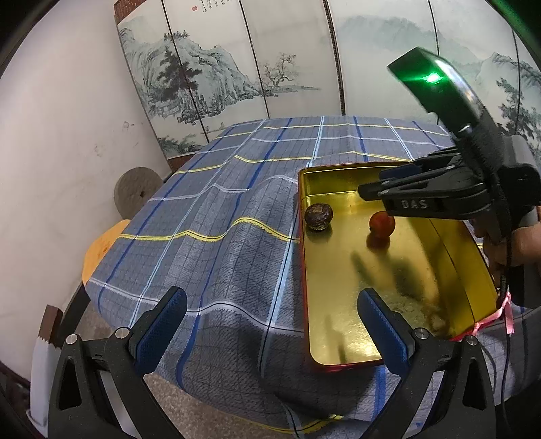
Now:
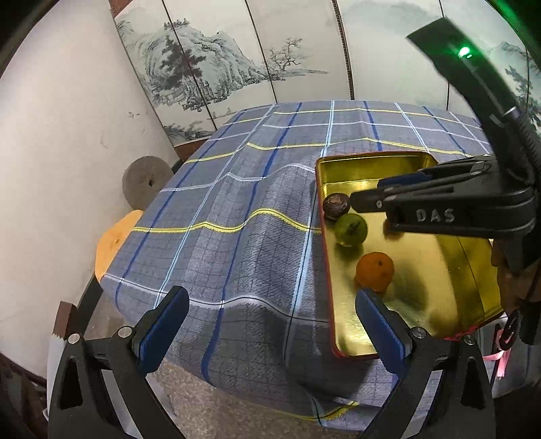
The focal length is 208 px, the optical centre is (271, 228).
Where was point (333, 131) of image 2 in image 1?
[321, 145]
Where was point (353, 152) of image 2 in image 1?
[338, 164]
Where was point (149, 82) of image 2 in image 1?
[146, 93]
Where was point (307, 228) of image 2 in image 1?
[288, 238]
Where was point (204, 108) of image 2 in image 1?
[197, 122]
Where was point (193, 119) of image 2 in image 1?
[187, 132]
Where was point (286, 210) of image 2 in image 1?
[267, 220]
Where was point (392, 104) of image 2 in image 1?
[381, 119]
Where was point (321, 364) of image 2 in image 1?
[298, 375]
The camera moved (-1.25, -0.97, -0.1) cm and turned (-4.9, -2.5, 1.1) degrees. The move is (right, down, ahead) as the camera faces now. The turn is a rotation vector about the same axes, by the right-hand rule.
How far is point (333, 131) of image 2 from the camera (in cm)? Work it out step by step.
In image 1: (321, 145)
Lens distortion: too large to triangulate
Estimated depth ≈ 40.3 cm
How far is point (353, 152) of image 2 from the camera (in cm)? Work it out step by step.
In image 1: (338, 164)
Lens distortion: too large to triangulate
Estimated depth ≈ 32.0 cm
